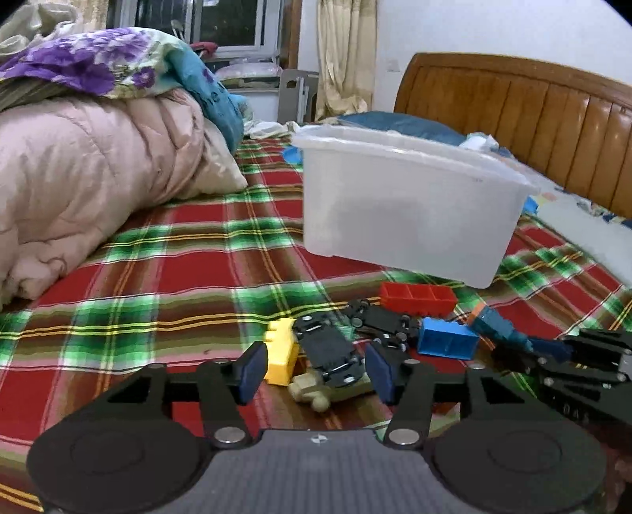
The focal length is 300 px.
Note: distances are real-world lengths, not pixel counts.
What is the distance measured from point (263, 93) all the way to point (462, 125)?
1412 mm

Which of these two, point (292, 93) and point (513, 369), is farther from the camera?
point (292, 93)

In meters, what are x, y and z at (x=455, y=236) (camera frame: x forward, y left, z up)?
(0.292, -0.150, 0.049)

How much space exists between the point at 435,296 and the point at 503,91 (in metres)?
1.177

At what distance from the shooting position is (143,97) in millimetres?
325

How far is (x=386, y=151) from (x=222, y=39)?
2675 mm

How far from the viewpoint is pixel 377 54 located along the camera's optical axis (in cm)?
166.6

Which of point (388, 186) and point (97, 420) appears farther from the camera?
point (388, 186)

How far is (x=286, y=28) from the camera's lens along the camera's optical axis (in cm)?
165.8

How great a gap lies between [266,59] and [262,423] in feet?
8.311

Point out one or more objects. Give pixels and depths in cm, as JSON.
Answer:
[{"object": "pink quilt", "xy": [91, 182], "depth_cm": 28.0}, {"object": "wooden headboard", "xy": [525, 114], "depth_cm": 77.4}, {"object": "yellow brick", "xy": [281, 354], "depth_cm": 19.8}, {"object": "translucent white bin", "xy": [407, 205], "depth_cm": 28.7}, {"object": "red brick", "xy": [419, 298], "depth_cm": 25.9}, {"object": "blue brick", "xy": [446, 342], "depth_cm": 21.8}]

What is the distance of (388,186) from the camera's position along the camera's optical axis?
0.280 meters

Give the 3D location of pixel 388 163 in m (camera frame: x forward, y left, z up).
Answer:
(0.265, -0.070, 0.115)

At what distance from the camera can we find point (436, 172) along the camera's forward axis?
0.840 ft

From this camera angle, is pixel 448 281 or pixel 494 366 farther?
pixel 448 281

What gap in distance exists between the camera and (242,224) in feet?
1.327

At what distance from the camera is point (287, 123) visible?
1051 millimetres

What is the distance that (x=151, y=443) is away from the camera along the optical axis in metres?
0.052
